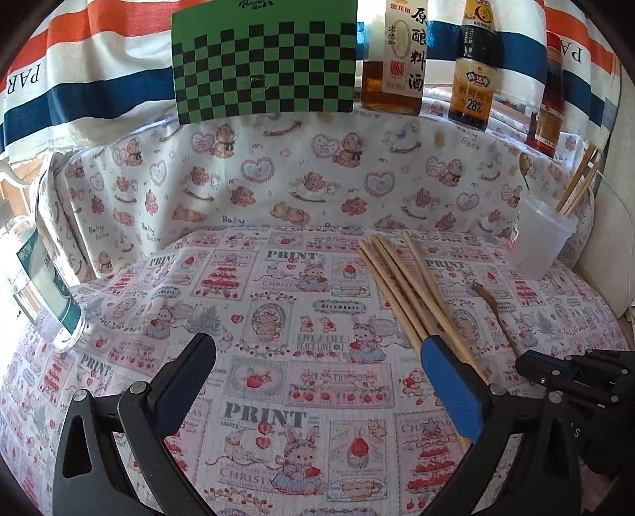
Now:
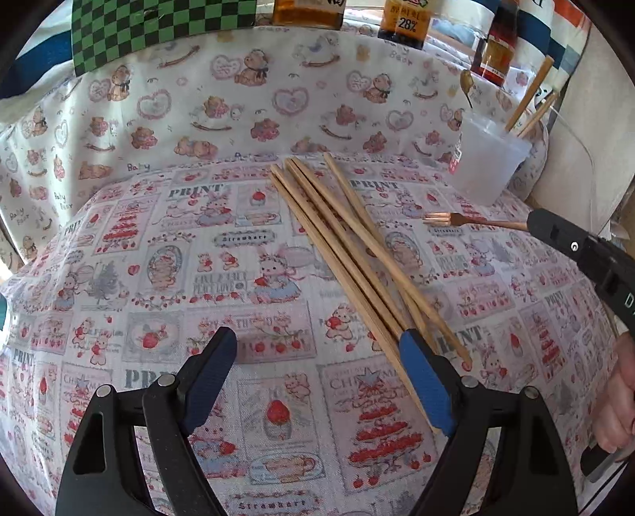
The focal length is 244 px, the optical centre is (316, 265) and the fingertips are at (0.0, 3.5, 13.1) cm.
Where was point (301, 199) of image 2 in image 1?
[385, 275]
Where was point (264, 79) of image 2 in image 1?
[358, 162]
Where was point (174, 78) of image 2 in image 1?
[277, 149]
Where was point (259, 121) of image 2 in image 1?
[350, 199]
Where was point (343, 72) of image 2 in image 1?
[423, 158]
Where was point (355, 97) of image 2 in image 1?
[432, 181]
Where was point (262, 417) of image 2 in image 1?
[347, 450]
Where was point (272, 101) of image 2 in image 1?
[364, 182]
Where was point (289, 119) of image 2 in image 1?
[377, 199]
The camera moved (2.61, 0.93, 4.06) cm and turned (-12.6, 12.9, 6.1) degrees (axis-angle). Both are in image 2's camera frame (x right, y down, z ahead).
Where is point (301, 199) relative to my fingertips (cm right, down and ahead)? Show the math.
Same point in image 1: (385, 275)
Lens distortion: too large to triangulate
Depth ~ 19.2 cm
Right of the camera = (x - centre x) * depth / focal length = (301 - 316) * 19.2 / 244 = -1.2 cm
Down from the camera = (y - centre y) * depth / focal length = (199 - 265) * 19.2 / 244 = -5.2 cm
From the fingertips = (right, down, depth) - fingertips = (-1.2, -5.2, 19.2) - (0.0, 3.5, 13.1) = (-1.2, -8.7, 6.1) cm
Between the fingers? no
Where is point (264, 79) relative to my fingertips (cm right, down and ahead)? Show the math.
Same point in image 1: (358, 162)
Lens distortion: too large to triangulate
Depth ~ 17.3 cm
Right of the camera ~ -4.8 cm
Down from the camera ~ -17.1 cm
From the fingertips = (right, down, depth) - fingertips = (-4.8, -17.1, 17.3) - (0.0, 3.5, 13.1) = (-4.8, -20.6, 4.2) cm
Between the fingers? no
